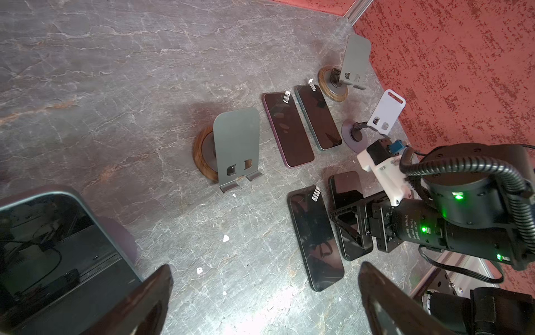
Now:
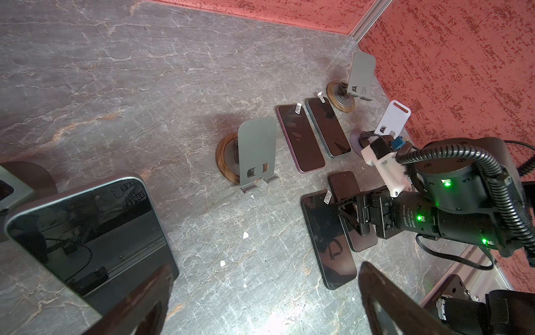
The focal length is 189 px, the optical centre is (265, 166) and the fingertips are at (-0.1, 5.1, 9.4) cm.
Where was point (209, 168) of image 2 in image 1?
[184, 165]
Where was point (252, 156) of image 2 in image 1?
[231, 152]
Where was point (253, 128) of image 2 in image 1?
[232, 120]
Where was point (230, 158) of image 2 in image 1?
[208, 153]
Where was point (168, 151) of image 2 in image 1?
[136, 146]
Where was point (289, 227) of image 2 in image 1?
[274, 227]
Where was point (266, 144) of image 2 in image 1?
[248, 138]
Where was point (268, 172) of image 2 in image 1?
[251, 169]
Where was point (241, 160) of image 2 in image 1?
[218, 156]
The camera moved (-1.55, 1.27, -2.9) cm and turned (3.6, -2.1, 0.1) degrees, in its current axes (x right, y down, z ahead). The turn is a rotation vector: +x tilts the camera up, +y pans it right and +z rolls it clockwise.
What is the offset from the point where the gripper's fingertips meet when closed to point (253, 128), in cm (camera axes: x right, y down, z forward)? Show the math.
Match in image 1: (232, 120)
Lens distortion: small
With the camera's turn undone = (232, 120) rotated by (-3.6, 2.1, -0.1) degrees = (239, 133)
Shift in x = 239 − 253 = -14 px
Pixels from centre = 239 − 265 = -26 px
Depth = (focal length × move right − pixels from centre × move ahead) / shift = (189 × (-1.55) − (-26) × (-2.9)) / (-14) = (-292.95 − 75.4) / (-14) = -368.35 / (-14) = 26.3 cm
Right of the camera ≈ -1.7 cm
Down from the camera ≈ -4.9 cm
Offset = (right, down, depth) − fingertips = (-1.7, -4.9, 26.3) − (-0.1, 5.1, 9.4) = (-1.6, -10.0, 16.9) cm
Is that point where the fingertips would close? no
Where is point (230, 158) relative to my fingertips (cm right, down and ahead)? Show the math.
Match in image 1: (208, 153)
Lens distortion: small
With the camera's turn undone = (208, 153) rotated by (-3.6, 2.1, -0.1) degrees = (216, 165)
Shift in x = 216 − 230 = -14 px
Pixels from centre = 216 − 265 = -49 px
Depth = (focal length × move right − pixels from centre × move ahead) / shift = (189 × (-1.55) − (-49) × (-2.9)) / (-14) = (-292.95 − 142.1) / (-14) = -435.05 / (-14) = 31.1 cm
Right of the camera ≈ -5.9 cm
Down from the camera ≈ -1.2 cm
Offset = (right, down, depth) − fingertips = (-5.9, -1.2, 31.1) − (-0.1, 5.1, 9.4) = (-5.8, -6.3, 21.7) cm
Is that point where the fingertips would close? no
